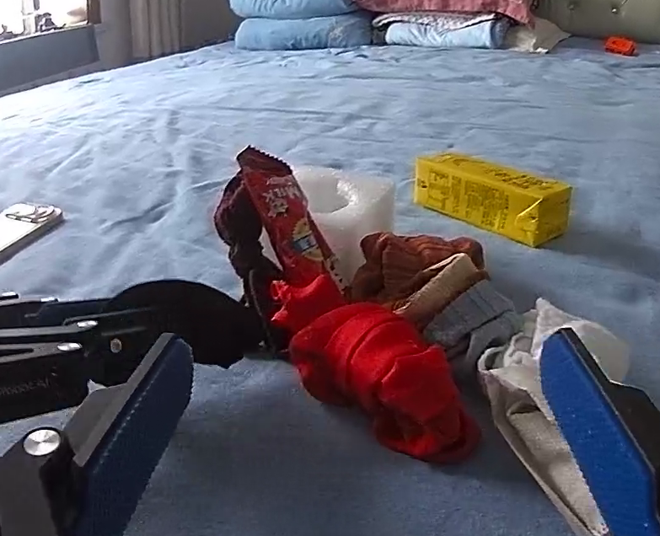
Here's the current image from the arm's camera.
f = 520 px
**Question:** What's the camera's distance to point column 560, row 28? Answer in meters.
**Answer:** 1.699 meters.

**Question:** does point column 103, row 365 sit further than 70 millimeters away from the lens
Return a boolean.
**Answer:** True

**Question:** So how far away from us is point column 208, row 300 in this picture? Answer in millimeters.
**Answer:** 215 millimeters.

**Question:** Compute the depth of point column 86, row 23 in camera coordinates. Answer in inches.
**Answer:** 78.5 inches.

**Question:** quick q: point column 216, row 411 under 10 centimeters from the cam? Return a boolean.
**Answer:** False

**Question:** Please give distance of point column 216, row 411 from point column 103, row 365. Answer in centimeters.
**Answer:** 6.8 centimeters.

